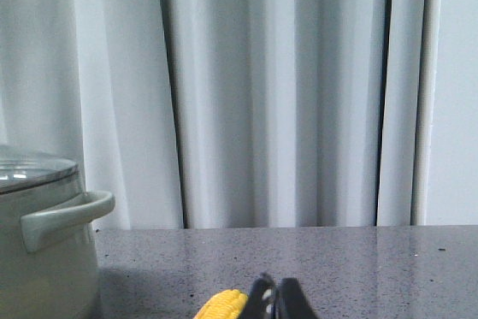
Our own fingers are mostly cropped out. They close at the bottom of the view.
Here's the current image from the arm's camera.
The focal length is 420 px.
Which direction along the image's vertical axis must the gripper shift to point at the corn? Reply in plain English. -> Judging by the wrist camera, the tool tip reaches alignment with the corn by moving down.
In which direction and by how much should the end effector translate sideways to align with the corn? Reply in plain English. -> The lateral move that lines the hand up with the corn is 40 mm left.
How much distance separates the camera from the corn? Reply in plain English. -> The corn sits 290 mm from the camera.
